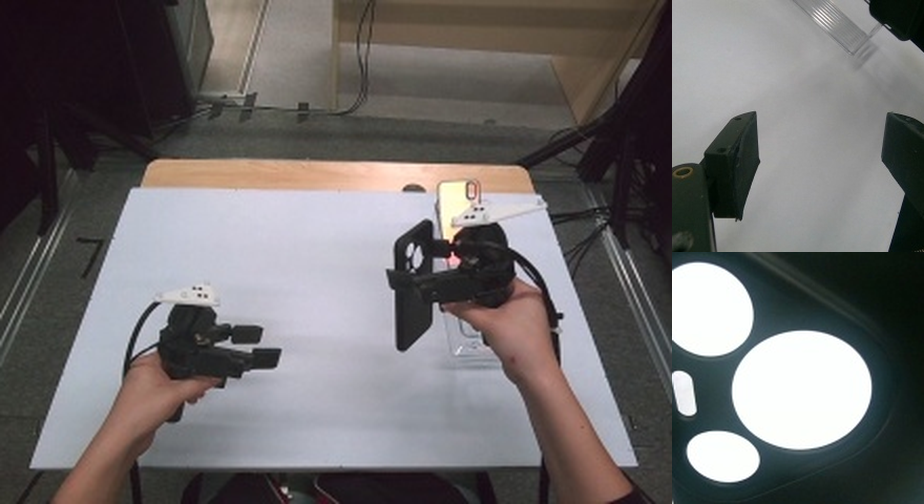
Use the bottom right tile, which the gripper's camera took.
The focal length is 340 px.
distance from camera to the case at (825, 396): 3.0 inches
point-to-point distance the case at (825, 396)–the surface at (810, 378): 0.2 inches
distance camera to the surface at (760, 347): 2.7 inches
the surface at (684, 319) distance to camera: 2.6 inches
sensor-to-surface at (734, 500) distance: 3.4 inches
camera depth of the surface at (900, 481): 3.4 inches
